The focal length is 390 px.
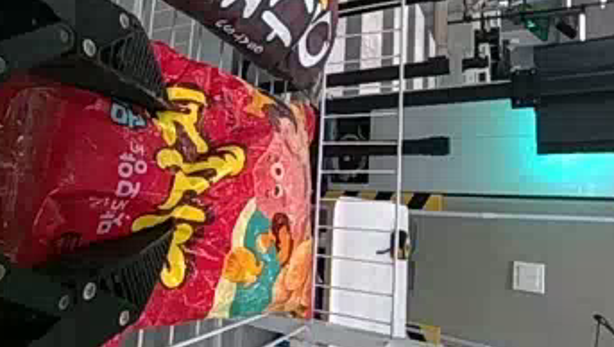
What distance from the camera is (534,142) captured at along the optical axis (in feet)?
5.846

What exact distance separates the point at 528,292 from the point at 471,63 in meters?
7.196

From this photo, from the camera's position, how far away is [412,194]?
6.490 feet

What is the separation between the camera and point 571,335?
1622mm

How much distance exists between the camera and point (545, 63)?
3.681 ft

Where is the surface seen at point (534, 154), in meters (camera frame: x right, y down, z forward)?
(1.038, -0.086, 1.774)

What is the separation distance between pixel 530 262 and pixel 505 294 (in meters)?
0.180

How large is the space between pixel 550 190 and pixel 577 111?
756 mm

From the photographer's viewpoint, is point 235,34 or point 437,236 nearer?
point 235,34

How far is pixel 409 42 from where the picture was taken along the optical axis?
4.793 metres

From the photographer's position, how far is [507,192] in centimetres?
180.3

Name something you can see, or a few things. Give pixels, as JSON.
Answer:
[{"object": "red bag", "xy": [222, 160]}]

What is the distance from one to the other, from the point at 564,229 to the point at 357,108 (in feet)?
3.515

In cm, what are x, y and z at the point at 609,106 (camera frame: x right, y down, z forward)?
(82.5, -18.4, 105.7)

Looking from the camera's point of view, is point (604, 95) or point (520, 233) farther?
point (520, 233)

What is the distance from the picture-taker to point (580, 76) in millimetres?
1040

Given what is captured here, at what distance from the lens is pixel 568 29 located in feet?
18.984

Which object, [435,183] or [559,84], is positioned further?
[435,183]
